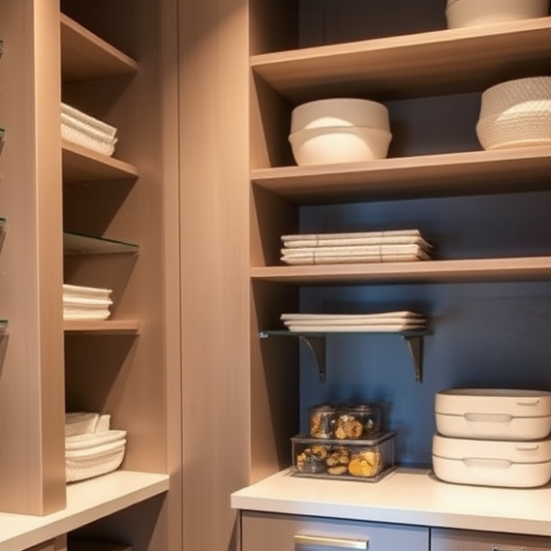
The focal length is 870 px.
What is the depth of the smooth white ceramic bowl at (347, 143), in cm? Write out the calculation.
Edges: (290, 145), (392, 138)
True size ≈ 26.2 cm
Size in pixels = √((392 − 290)² + (145 − 138)²) = 102 px
Distance = focal length × true size / size in pixels = 870 × 26.2 / 102 = 223.5 cm
